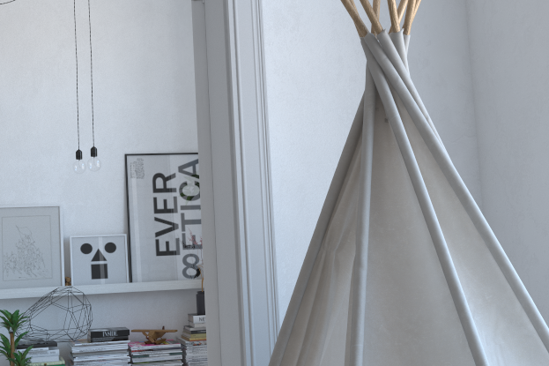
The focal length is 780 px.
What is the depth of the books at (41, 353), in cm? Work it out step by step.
Edge pixels: (27, 355), (59, 355)
Physical span ~ 19.1 cm
Span in pixels = 59 - 27 = 32 px
Depth = focal length * physical span / span in pixels = 780 * 19.1 / 32 = 465.6 cm
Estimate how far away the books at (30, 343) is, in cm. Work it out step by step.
Edge pixels: (17, 344), (48, 342)
Physical span ~ 18.2 cm
Span in pixels = sqrt((48 - 17)**2 + (344 - 342)**2) = 31 px
Depth = focal length * physical span / span in pixels = 780 * 18.2 / 31 = 457.9 cm
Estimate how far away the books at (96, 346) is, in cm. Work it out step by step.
Edge pixels: (70, 347), (127, 345)
Physical span ~ 34.8 cm
Span in pixels = sqrt((127 - 70)**2 + (347 - 345)**2) = 57 px
Depth = focal length * physical span / span in pixels = 780 * 34.8 / 57 = 476.2 cm
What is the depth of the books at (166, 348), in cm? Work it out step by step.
Edge pixels: (150, 349), (181, 347)
Physical span ~ 19.2 cm
Span in pixels = sqrt((181 - 150)**2 + (349 - 347)**2) = 31 px
Depth = focal length * physical span / span in pixels = 780 * 19.2 / 31 = 483.1 cm
